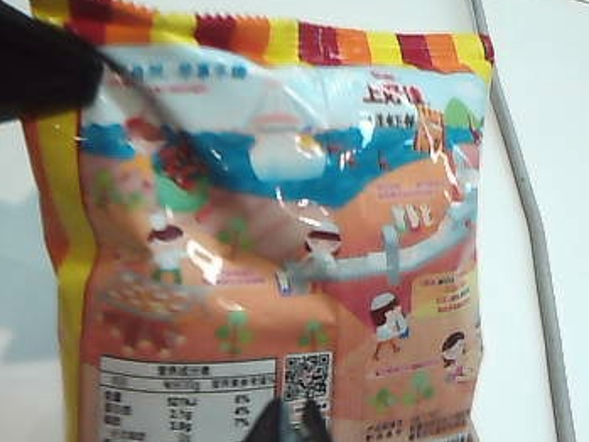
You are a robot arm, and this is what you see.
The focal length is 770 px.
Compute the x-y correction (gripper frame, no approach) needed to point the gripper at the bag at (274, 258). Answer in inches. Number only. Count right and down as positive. -0.5, 1.6
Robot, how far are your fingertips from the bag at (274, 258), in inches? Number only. 3.4
